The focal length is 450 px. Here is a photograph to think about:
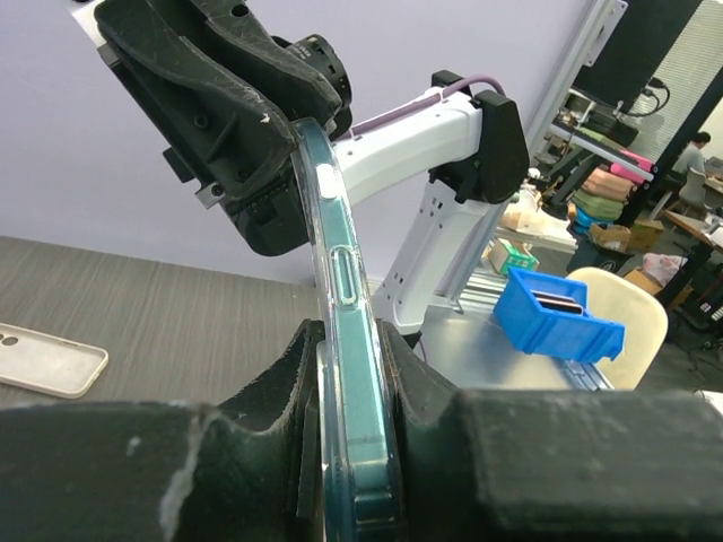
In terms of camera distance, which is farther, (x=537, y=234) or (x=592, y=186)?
(x=592, y=186)

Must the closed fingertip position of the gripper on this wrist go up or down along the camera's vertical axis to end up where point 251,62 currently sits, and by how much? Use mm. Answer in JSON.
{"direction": "up", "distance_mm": 102}

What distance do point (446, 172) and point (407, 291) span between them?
0.148m

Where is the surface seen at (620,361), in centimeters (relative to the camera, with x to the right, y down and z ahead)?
(81.7, 28.0, 139.2)

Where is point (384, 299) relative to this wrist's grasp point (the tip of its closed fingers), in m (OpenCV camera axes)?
(0.031, 0.015, 0.417)

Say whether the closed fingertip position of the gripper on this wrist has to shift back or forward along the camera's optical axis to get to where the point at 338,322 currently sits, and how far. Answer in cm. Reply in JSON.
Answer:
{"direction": "back", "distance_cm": 6.0}

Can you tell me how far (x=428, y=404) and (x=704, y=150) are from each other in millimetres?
6733

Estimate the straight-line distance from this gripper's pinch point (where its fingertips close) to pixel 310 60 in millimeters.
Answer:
217

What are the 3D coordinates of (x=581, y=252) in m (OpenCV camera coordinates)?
(1.820, -0.175, 3.672)

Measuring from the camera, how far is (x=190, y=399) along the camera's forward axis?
21.98 inches

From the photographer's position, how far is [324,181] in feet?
0.422

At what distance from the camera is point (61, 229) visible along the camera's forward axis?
2.416 feet

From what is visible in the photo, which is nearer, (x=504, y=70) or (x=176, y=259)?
(x=504, y=70)

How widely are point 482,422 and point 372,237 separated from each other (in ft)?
2.797

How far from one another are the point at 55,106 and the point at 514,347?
35.16 inches

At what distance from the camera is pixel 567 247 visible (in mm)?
1465

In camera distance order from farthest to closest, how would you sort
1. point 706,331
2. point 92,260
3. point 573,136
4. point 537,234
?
point 706,331 > point 537,234 > point 573,136 > point 92,260

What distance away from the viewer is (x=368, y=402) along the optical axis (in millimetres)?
77

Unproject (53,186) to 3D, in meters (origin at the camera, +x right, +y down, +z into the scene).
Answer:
(-0.497, -0.139, 0.706)

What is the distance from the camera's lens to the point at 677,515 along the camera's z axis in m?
0.029

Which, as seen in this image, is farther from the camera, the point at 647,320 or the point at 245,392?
the point at 647,320

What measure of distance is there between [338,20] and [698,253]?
3.350 m

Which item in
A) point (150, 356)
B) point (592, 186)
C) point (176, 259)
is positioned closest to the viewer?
point (150, 356)

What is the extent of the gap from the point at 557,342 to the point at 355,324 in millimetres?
885

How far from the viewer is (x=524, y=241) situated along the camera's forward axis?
1.389 metres

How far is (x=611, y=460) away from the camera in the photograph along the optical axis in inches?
1.24

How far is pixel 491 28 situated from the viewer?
69.4cm
